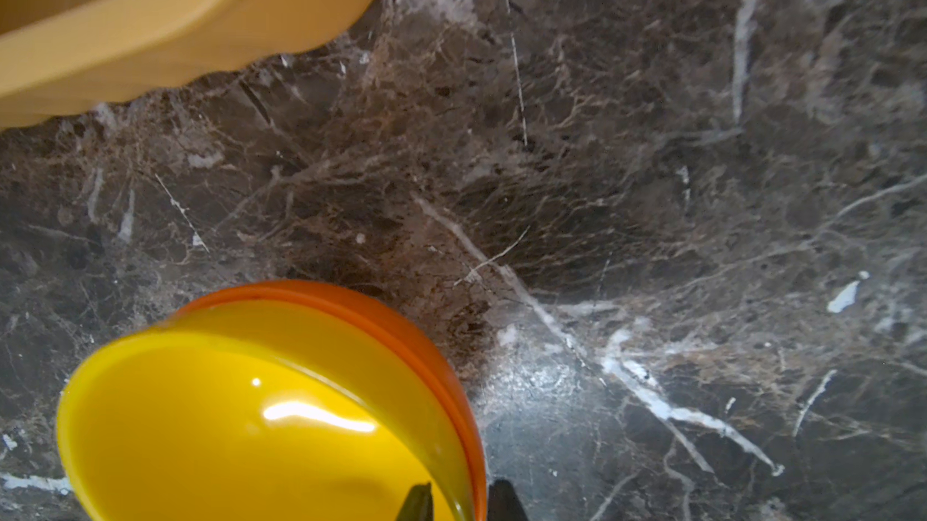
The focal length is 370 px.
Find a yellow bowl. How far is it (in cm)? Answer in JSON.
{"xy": [252, 432], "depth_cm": 13.5}
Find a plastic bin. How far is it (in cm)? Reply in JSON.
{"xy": [55, 36], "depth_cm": 6.7}
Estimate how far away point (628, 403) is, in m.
0.148
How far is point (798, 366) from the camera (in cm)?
13.4
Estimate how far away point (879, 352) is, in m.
0.128
